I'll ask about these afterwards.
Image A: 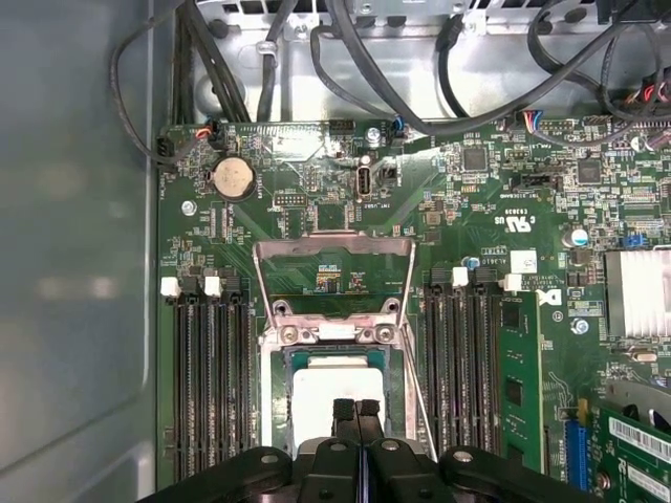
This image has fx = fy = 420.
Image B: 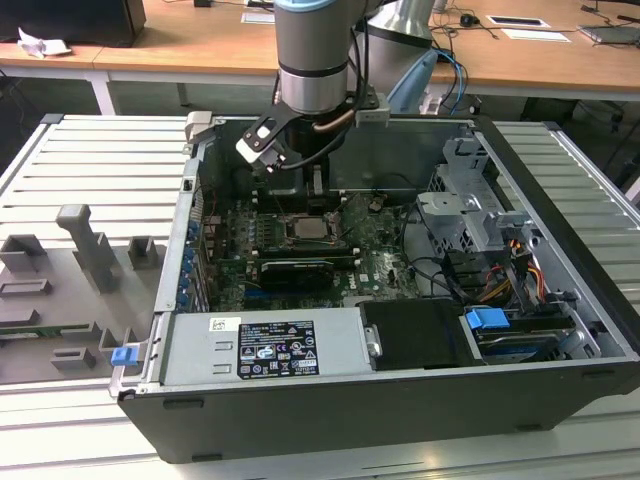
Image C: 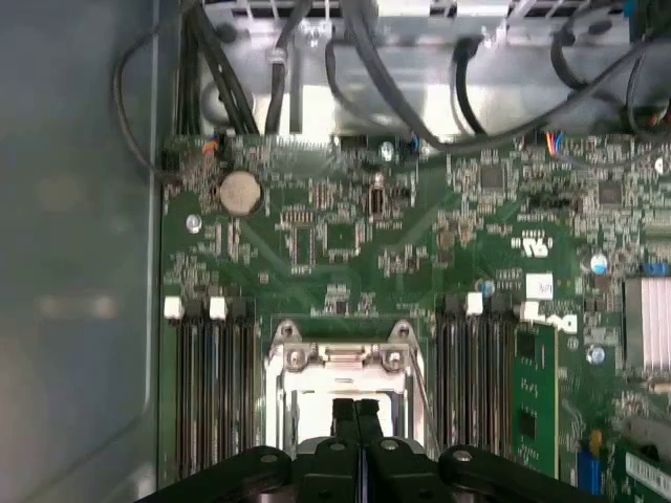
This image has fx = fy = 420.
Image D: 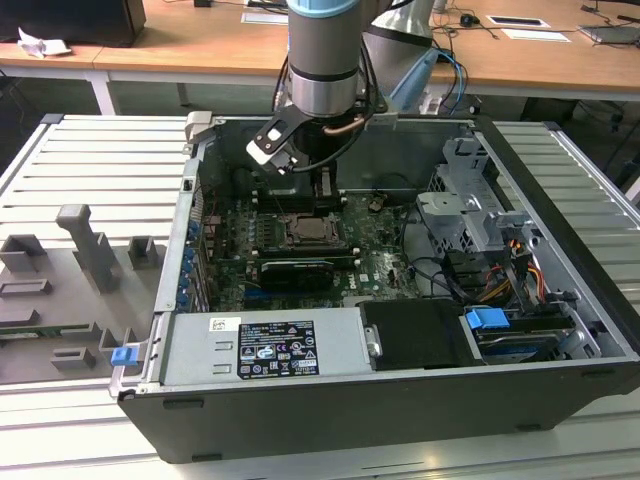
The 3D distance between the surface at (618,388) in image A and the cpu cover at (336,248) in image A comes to 14 centimetres.
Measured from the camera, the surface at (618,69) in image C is 18 centimetres away.
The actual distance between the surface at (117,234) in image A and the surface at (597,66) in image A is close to 25 centimetres.
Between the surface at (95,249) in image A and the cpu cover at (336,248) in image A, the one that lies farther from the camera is the cpu cover at (336,248) in image A.
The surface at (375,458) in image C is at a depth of 11 centimetres.
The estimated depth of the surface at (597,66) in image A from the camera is 21 centimetres.
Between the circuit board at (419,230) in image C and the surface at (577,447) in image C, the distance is 13 centimetres.
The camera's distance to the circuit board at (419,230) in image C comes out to 20 centimetres.
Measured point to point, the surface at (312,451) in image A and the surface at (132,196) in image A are 14 centimetres apart.
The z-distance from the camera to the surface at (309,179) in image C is 20 centimetres.
